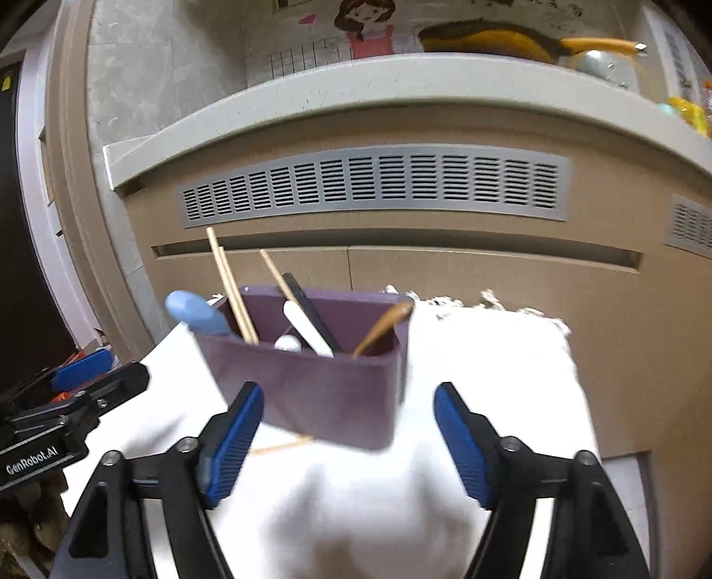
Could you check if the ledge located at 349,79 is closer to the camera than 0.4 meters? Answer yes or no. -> yes
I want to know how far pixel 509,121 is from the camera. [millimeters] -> 248 millimeters
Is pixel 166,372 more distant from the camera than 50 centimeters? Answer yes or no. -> no
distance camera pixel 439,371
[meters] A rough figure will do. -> 0.29 meters
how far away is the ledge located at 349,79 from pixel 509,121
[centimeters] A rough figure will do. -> 18 centimeters
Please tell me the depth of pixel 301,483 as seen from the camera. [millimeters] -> 191 millimeters
